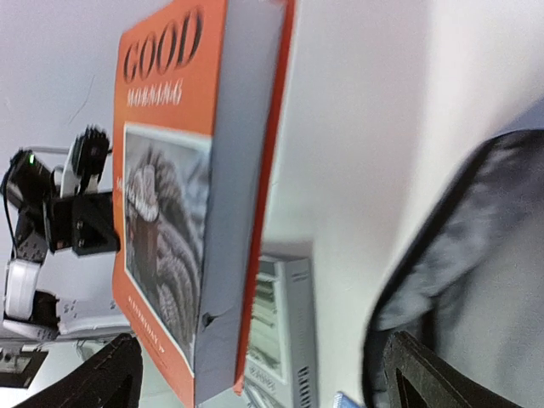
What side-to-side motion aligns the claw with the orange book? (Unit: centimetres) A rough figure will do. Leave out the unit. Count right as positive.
-4

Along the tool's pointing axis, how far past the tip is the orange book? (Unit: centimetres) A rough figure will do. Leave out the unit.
5

